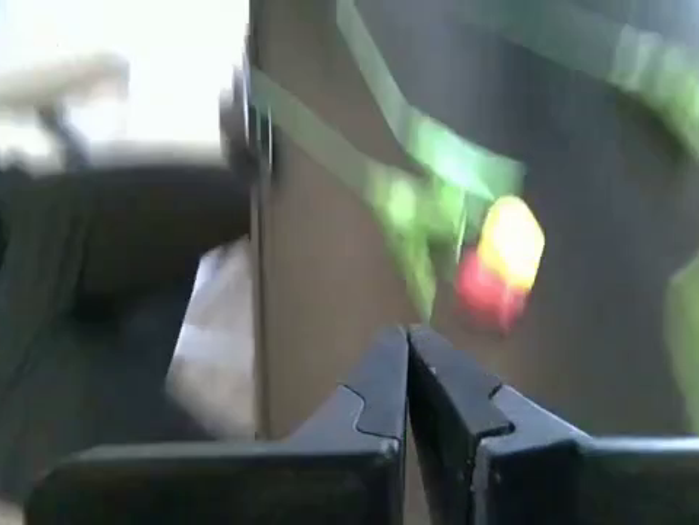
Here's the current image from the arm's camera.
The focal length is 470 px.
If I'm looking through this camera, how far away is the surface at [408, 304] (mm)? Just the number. 356
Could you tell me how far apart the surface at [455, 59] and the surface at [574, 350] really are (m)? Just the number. 0.278
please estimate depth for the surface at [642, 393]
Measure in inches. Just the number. 11.8
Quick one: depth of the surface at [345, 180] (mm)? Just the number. 408
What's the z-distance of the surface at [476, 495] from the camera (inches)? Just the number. 2.4
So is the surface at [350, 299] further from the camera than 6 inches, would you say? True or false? true
